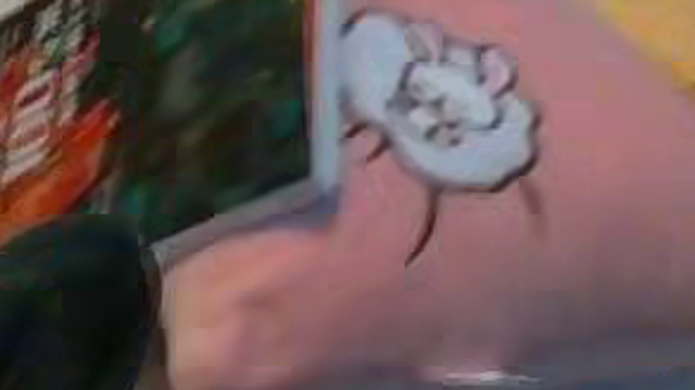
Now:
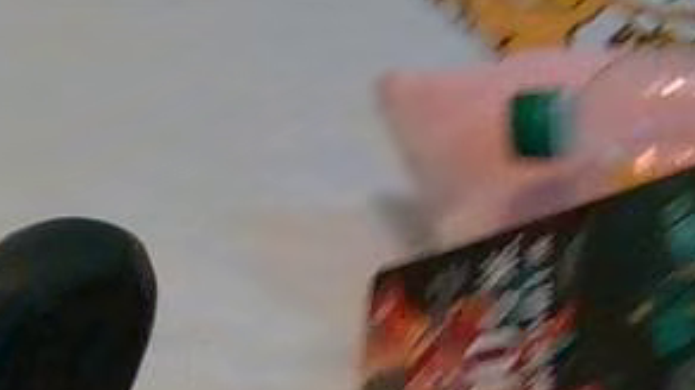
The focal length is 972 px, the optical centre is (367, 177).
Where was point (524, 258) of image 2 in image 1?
[66, 7]
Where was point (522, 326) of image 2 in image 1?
[59, 65]
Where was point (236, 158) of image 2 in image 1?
out of view
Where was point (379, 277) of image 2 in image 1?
out of view
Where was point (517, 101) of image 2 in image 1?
out of view
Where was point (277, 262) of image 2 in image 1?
out of view
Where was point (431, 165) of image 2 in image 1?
out of view
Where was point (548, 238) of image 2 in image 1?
out of view
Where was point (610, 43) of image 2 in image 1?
out of view
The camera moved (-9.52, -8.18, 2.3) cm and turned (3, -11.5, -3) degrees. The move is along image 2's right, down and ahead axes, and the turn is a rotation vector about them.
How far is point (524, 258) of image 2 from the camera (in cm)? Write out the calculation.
Match in image 1: (66, 7)
Lens distortion: small
With the camera's turn undone = (66, 7) rotated by (-3, 11.5, 3) degrees = (279, 55)
Parallax in x = 279 − 524 = -245 px
Pixels from centre = 279 − 367 = -88 px
Depth = (focal length × move right − pixels from centre × move ahead) ÷ parallax = (972 × (-9.52) − (-88) × 2.3) ÷ (-245) = (-9253.44 − (-202.4)) ÷ (-245) = -9051.04 ÷ (-245) = 36.9 cm
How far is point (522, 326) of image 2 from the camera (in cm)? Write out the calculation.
Match in image 1: (59, 65)
Lens distortion: small
With the camera's turn undone = (59, 65) rotated by (-3, 11.5, 3) degrees = (269, 110)
Parallax in x = 269 − 522 = -253 px
Pixels from centre = 269 − 367 = -98 px
Depth = (focal length × move right − pixels from centre × move ahead) ÷ parallax = (972 × (-9.52) − (-98) × 2.3) ÷ (-253) = (-9253.44 − (-225.4)) ÷ (-253) = -9028.04 ÷ (-253) = 35.7 cm
